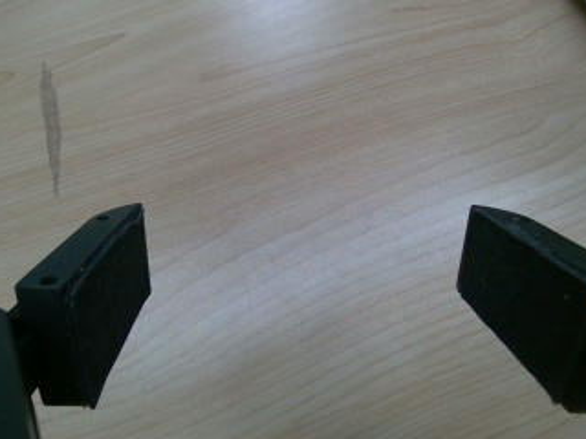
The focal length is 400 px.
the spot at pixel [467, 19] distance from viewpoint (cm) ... 24
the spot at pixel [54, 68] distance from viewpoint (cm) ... 25
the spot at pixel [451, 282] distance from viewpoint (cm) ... 18
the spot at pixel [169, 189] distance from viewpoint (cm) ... 21
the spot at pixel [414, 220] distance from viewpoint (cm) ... 19
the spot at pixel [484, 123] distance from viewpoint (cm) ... 21
